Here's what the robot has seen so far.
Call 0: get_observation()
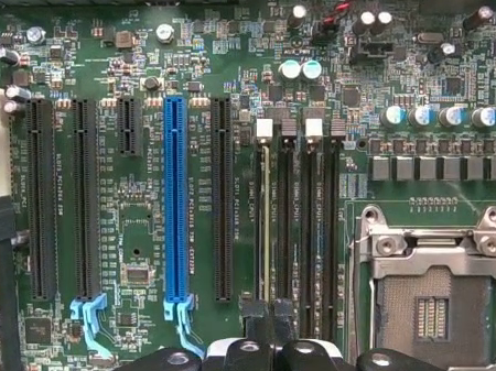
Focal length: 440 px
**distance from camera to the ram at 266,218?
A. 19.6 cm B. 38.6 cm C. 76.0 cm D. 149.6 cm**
A

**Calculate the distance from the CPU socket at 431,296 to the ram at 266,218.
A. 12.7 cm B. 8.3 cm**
B

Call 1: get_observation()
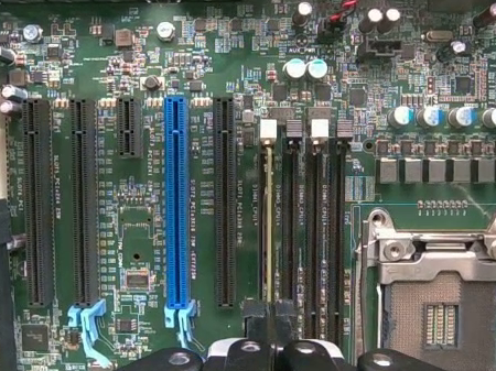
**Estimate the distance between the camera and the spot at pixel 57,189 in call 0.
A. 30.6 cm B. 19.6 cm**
B

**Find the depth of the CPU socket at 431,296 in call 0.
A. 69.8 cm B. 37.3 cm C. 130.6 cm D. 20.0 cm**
D

